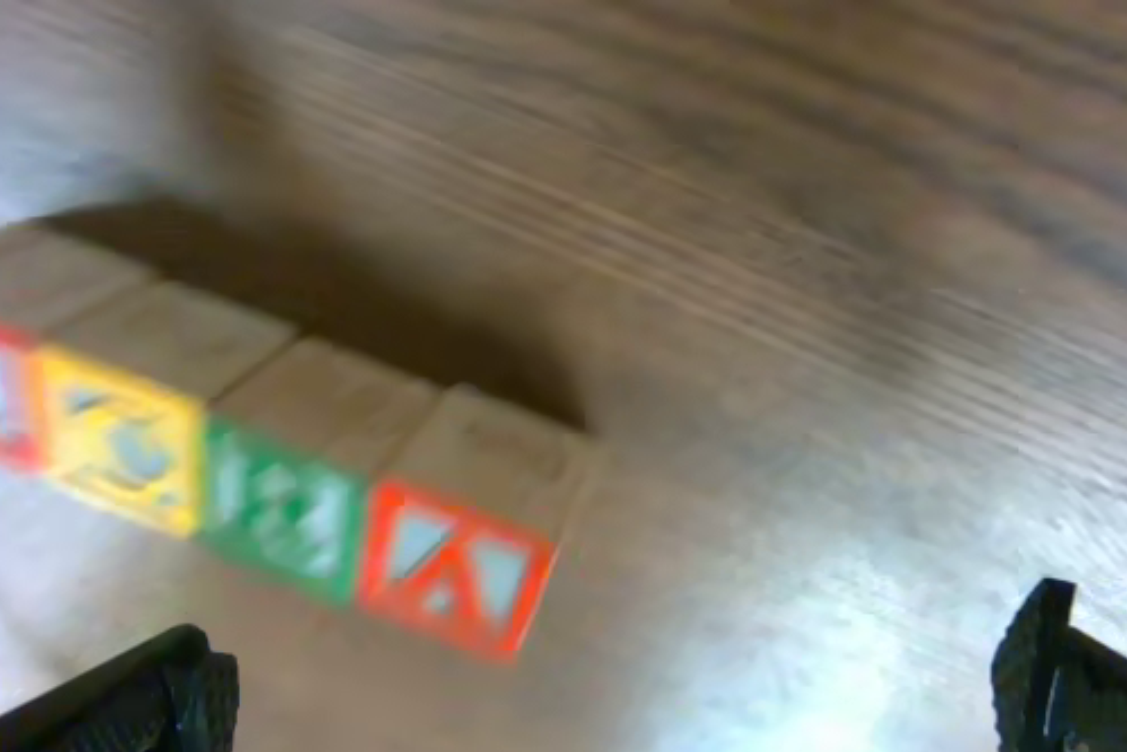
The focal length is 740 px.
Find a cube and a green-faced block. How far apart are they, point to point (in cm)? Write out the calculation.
Cube: pixel (486, 477), depth ≈ 12.0 cm
Green-faced block: pixel (281, 500), depth ≈ 12.0 cm
Offset in the image plane ≈ 3.4 cm
Depth offset = 12.0 − 12.0 = 0.0 cm
Straight-line distance = √(offset in the image plane² + depth offset²) = √(3.4² + 0.0²) = 3.4 cm
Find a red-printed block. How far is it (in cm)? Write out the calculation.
Pixel: (457, 567)
Edge pixels: (367, 538), (537, 606)
Apparent span = √((537 − 367)² + (606 − 538)²) = 183 px
True span ≈ 3.0 cm
Depth = focal length × true span / apparent span = 740 × 3.0 / 183 = 12.1 cm
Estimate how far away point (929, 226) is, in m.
0.104
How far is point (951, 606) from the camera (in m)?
0.135
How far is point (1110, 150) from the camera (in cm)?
9.4
